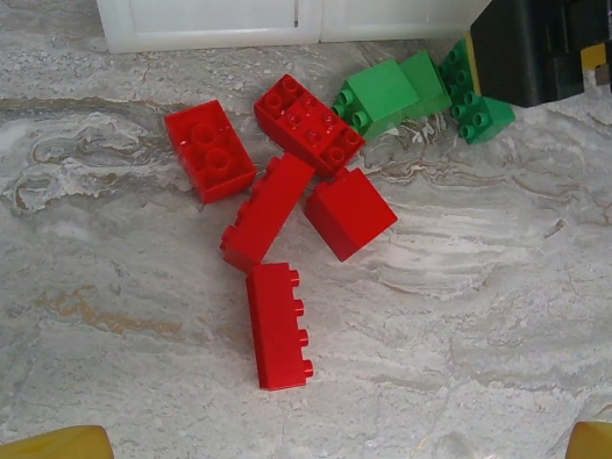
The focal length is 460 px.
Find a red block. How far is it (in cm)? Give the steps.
Position in the image: (216, 163)
Endpoints: (190, 109), (232, 193)
Apparent size = √((232 − 190)² + (193 − 109)²) = 94 px
Physical size ≈ 5.1 cm
Depth = focal length × physical size / apparent size = 460 × 5.1 / 94 = 25.0 cm
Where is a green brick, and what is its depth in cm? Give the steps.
Position in the image: (375, 98)
Endpoints: (344, 119), (408, 80)
Apparent size = √((408 − 344)² + (119 − 80)²) = 75 px
Physical size ≈ 4.6 cm
Depth = focal length × physical size / apparent size = 460 × 4.6 / 75 = 28.2 cm
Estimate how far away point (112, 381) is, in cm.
23.1
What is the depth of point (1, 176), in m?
0.236
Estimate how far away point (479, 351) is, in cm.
29.4
